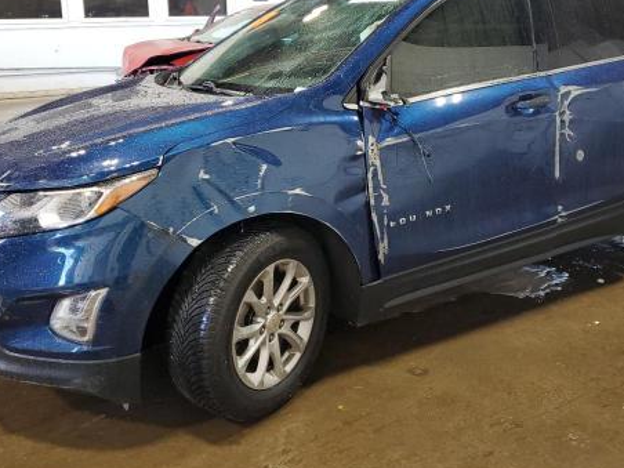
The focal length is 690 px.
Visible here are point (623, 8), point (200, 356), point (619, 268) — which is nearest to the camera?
point (200, 356)

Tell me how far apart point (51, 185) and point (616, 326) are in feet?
8.81

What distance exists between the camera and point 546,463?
7.97 ft

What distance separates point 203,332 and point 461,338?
4.72 feet

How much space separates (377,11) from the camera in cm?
296

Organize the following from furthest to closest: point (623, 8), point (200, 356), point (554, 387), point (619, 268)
point (619, 268) → point (623, 8) → point (554, 387) → point (200, 356)

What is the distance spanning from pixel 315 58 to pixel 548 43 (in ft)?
3.78

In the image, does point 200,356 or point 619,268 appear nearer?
point 200,356

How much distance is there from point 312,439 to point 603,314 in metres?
1.81

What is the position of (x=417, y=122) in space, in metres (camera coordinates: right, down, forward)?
(0.43, -0.45, 2.77)

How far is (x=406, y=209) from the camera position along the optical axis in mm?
2801

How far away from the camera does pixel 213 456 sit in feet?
8.31

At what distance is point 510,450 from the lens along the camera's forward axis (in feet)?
8.22

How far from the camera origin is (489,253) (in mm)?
3142

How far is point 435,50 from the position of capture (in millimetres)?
2898

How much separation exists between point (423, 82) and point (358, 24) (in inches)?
15.7

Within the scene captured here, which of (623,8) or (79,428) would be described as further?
(623,8)

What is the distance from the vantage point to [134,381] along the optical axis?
2453 millimetres

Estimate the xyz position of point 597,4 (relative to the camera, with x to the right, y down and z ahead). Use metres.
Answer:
(1.43, -1.15, 3.37)

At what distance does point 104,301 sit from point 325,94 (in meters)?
1.10

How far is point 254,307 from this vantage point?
2.58 meters

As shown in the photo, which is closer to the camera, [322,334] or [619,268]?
[322,334]

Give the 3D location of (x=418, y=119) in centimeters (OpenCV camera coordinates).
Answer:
(43, -46, 277)
